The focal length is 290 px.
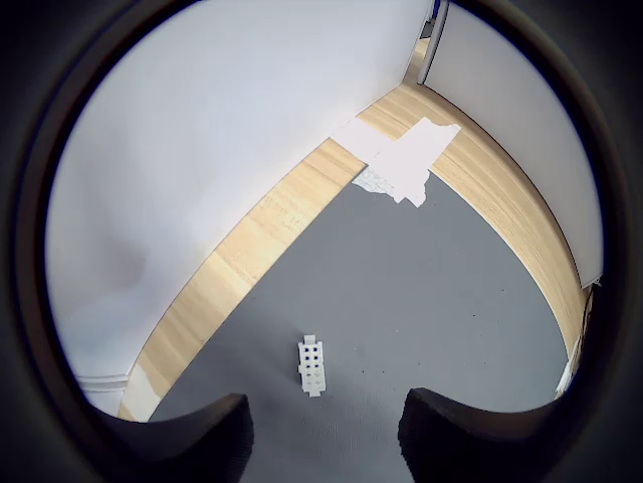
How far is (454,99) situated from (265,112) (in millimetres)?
192

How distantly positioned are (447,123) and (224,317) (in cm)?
22.2

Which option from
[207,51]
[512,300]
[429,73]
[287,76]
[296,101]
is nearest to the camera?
[207,51]

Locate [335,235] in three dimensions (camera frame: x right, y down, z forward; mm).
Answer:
(6, -8, 159)

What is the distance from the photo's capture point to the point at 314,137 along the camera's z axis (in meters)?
0.16

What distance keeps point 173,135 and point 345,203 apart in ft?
0.37

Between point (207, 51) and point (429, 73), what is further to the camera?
point (429, 73)

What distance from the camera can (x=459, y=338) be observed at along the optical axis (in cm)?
14.2

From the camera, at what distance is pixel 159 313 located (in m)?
0.13

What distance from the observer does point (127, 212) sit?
2.72 inches

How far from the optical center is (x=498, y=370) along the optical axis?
0.13 m

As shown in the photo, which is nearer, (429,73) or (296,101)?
(296,101)

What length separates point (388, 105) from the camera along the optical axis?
0.643 ft

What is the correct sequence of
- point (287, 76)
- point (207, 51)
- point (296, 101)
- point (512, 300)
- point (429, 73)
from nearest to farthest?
point (207, 51), point (287, 76), point (296, 101), point (512, 300), point (429, 73)

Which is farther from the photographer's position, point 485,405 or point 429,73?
point 429,73

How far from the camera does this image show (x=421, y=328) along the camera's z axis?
144mm

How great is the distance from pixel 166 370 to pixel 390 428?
13.8cm

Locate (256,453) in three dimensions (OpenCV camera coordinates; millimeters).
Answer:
(-41, 122, 114)

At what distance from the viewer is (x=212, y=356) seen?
0.439 feet

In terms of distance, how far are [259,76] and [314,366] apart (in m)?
0.13

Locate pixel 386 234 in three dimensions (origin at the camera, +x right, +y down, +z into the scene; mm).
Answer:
(35, -8, 160)

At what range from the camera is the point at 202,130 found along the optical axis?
0.263 feet

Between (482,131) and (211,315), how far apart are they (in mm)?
266
